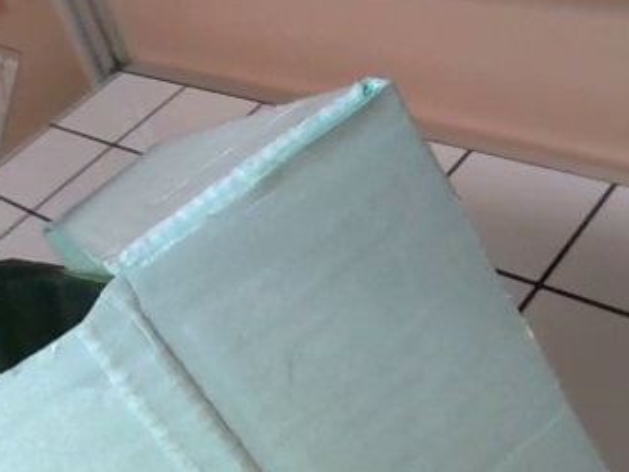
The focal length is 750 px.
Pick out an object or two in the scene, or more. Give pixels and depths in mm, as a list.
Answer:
- box (311,376): 88 mm

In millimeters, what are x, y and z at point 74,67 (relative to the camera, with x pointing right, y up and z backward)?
(-266, 187, -820)

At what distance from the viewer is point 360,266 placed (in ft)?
0.297

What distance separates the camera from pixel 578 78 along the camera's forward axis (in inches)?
20.13

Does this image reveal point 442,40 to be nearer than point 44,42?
Yes

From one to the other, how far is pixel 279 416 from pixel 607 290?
0.385m

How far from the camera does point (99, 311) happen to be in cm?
7.8

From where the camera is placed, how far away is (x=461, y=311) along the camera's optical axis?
0.320ft

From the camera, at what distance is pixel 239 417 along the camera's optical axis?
0.278 ft

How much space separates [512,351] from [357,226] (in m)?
0.029

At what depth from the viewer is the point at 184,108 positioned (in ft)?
2.270

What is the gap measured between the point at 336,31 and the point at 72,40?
34.2cm

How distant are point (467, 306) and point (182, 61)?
716 millimetres

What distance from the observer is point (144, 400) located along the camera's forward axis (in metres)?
0.080

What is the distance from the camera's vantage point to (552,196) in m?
0.503

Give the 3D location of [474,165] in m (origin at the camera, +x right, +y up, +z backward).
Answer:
(0.108, 0.047, -0.541)

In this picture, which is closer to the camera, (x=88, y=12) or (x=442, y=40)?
(x=442, y=40)

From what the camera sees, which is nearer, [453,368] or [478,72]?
[453,368]
